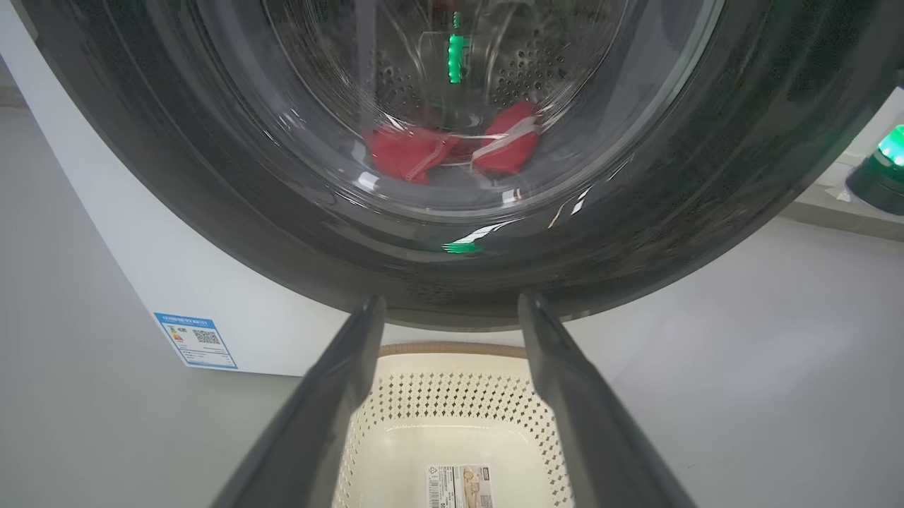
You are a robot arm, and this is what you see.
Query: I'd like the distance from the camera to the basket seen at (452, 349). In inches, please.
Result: 16 inches
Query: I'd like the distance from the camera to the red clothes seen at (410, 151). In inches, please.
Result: 12 inches
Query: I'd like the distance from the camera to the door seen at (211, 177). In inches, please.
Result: 9 inches
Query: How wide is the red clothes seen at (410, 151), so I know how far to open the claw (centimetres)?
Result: 7 centimetres
